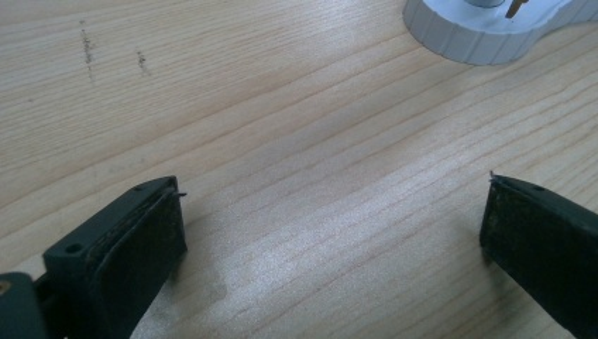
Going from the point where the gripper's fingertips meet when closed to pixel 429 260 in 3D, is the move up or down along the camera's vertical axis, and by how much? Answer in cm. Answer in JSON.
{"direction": "down", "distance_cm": 2.0}

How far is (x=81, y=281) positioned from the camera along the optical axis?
53 mm

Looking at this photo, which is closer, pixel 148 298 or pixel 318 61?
pixel 148 298

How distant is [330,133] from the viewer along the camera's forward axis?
0.114 meters

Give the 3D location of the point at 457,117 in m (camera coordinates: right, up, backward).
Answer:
(0.061, 0.020, -0.117)

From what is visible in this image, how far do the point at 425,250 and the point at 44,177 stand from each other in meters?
0.131

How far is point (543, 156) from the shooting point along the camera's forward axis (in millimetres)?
109

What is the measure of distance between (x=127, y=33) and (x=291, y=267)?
5.05 inches

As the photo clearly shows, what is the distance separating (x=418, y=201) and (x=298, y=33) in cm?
9.0

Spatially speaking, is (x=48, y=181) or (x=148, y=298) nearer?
(x=148, y=298)

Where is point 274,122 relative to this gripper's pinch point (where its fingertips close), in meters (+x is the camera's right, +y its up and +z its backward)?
(-0.019, 0.026, -0.003)

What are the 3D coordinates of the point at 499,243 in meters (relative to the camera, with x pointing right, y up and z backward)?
(0.052, -0.019, -0.079)

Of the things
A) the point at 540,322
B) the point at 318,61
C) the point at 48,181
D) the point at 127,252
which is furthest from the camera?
the point at 318,61

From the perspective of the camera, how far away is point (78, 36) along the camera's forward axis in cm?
13.8

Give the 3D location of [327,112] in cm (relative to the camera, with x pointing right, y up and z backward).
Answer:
(1.1, 2.2, -11.8)

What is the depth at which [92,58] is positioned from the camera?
0.132m

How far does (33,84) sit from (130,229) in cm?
10.8

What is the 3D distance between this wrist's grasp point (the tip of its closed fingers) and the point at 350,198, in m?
0.013

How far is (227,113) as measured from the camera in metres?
0.119

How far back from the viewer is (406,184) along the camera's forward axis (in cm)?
10.5

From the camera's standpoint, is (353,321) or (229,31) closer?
(353,321)

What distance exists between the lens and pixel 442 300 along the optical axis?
88mm

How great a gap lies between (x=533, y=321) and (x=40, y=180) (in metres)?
0.163

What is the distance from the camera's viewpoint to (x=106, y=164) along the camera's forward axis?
4.28 inches

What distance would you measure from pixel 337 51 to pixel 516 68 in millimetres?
75

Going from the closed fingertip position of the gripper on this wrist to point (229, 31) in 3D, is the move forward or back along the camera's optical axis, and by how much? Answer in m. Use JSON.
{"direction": "forward", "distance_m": 0.025}

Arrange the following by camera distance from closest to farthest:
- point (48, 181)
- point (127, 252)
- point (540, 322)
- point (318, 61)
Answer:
point (127, 252) → point (540, 322) → point (48, 181) → point (318, 61)
